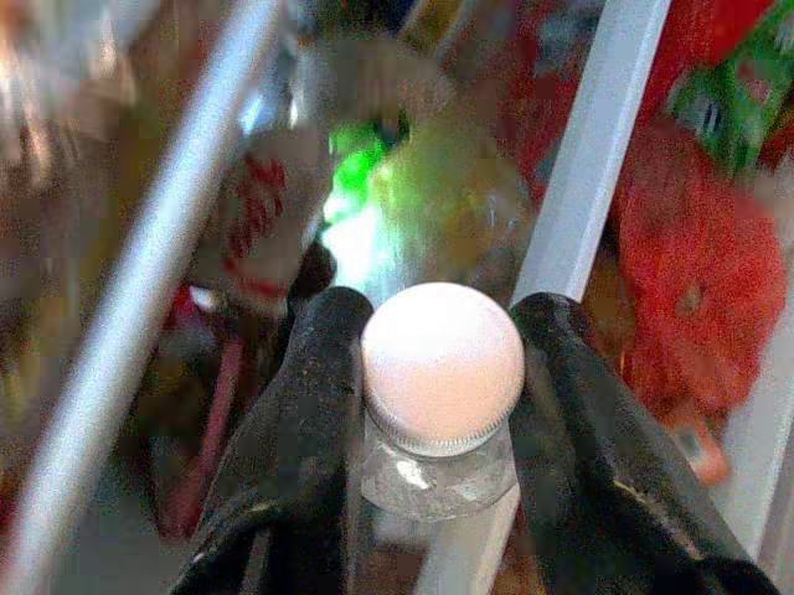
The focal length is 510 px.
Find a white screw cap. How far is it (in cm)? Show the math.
Pixel: (442, 347)
Endpoints: (438, 282), (449, 456)
Size in pixels = sqrt((449 - 438)^2 + (456 - 282)^2) = 174 px
Physical size: about 2.9 cm
Depth = focal length * physical size / size in pixels = 510 * 2.9 / 174 = 8.5 cm
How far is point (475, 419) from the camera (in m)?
0.08
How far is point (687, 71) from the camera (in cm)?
30.4
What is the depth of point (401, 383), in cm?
8.1
